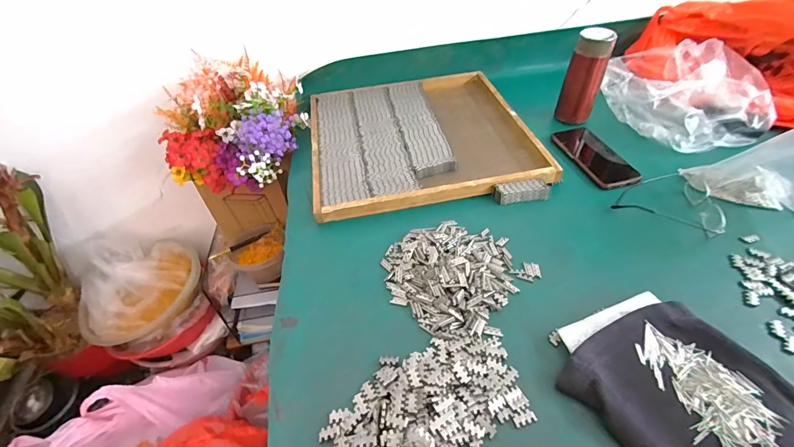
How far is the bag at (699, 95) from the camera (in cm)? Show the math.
Edges: (603, 95), (772, 96)
True size ≈ 32.3 cm
Apparent size = √((772 - 603)² + (96 - 95)²) = 169 px
Focal length ≈ 370 px
Distance from the camera = focal length · true size / apparent size = 370 · 32.3 / 169 = 70.7 cm
